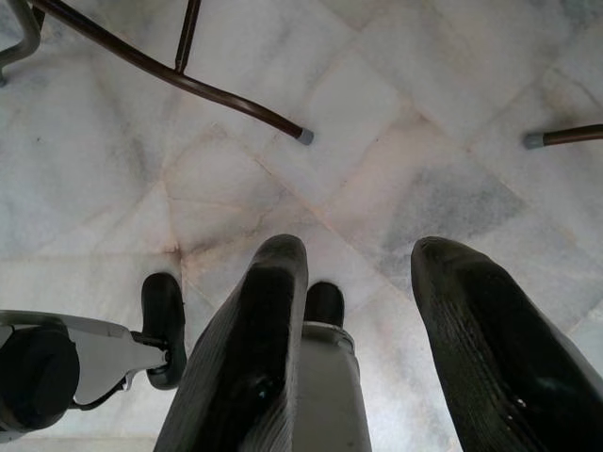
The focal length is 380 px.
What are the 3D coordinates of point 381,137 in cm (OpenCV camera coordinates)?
(13.8, -14.9, 66.1)

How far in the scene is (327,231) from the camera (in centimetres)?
65.4

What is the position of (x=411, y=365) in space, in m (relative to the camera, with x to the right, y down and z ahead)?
(0.178, 0.231, 0.618)

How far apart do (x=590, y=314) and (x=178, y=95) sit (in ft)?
2.611

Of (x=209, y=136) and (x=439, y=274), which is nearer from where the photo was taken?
(x=439, y=274)

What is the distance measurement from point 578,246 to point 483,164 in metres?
0.199

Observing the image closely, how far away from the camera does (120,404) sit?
2.169ft

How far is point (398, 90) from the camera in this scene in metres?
0.666

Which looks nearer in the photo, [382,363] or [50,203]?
[382,363]

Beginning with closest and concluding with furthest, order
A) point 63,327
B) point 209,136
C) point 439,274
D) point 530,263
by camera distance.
1. point 439,274
2. point 63,327
3. point 530,263
4. point 209,136

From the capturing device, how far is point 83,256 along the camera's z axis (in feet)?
2.284

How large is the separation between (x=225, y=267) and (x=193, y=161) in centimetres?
20.3

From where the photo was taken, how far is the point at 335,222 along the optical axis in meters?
0.654

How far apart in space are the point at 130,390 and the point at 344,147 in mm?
564

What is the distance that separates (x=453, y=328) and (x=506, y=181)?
0.649 metres

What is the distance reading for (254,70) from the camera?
69.5 cm

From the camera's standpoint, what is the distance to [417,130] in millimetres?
656

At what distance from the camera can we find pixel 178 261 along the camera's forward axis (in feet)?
2.217

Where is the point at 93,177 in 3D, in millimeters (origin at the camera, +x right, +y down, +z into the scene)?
(-390, -87, 710)

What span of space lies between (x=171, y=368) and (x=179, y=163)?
0.352 m

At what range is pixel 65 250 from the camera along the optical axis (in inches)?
27.62

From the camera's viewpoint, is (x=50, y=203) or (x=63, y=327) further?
(x=50, y=203)

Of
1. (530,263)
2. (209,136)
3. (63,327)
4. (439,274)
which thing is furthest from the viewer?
(209,136)
